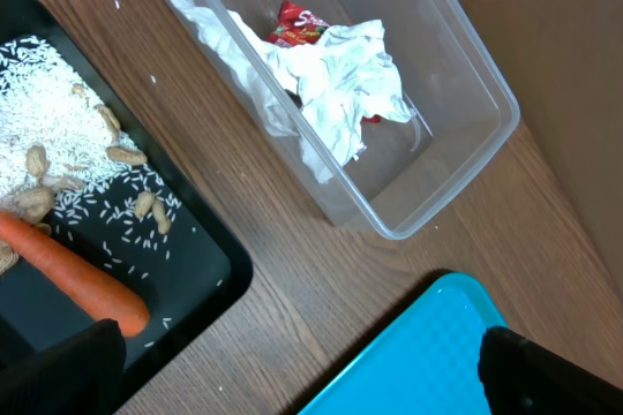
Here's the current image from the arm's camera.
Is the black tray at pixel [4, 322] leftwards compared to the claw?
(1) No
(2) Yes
2
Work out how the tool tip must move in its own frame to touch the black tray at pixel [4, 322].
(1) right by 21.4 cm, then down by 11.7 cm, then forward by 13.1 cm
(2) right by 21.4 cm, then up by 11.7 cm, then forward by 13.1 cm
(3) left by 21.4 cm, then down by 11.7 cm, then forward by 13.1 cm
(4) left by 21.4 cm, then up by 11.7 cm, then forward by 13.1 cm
3
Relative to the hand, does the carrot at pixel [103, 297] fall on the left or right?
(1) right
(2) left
2
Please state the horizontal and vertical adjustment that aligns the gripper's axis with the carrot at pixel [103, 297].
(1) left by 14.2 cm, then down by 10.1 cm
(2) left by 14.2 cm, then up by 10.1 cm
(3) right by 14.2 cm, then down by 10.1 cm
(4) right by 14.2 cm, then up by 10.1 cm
1
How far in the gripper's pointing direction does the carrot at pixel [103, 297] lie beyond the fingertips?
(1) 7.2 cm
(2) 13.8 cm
2
